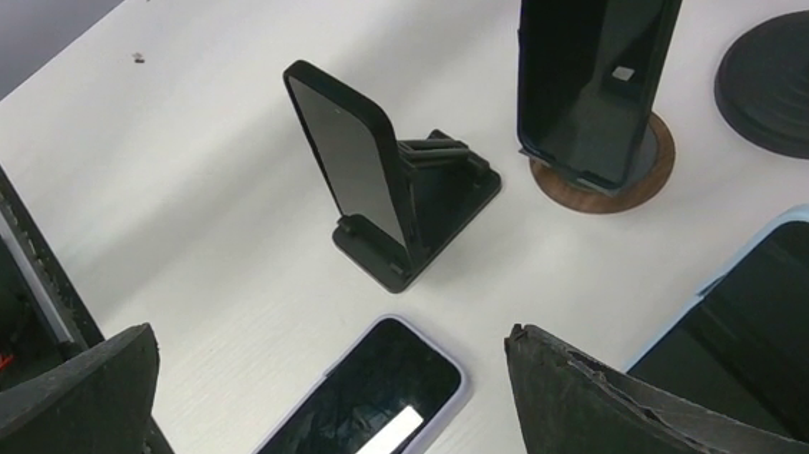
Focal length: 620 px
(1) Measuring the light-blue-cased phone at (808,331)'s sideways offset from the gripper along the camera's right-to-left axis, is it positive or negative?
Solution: Negative
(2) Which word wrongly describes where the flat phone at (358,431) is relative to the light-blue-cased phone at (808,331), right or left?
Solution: Right
